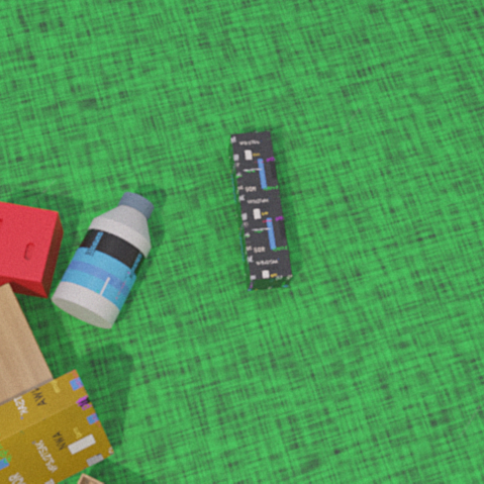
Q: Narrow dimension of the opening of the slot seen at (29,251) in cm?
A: about 0.7 cm
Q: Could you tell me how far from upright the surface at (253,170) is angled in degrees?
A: about 90°
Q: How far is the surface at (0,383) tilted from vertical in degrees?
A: about 90°
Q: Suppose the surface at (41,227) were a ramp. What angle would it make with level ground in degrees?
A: about 0°
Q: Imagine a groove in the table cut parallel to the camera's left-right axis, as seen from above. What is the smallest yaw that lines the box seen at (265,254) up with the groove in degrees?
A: about 83°
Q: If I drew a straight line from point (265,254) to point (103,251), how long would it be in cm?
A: about 14.2 cm
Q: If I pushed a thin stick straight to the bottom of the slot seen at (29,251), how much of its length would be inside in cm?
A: about 0.4 cm
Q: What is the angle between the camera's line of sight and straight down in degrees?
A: about 20°
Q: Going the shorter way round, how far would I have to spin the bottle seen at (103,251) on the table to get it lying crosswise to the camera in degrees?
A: about 67°
